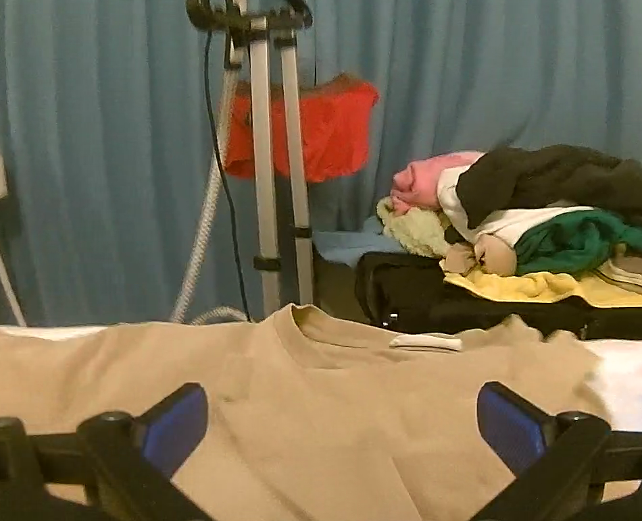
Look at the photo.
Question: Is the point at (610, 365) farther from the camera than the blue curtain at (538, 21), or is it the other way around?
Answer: The blue curtain at (538, 21)

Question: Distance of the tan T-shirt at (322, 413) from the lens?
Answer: About 0.317 meters

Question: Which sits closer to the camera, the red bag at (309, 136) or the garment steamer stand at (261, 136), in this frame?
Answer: The garment steamer stand

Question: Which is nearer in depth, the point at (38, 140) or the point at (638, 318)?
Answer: The point at (638, 318)

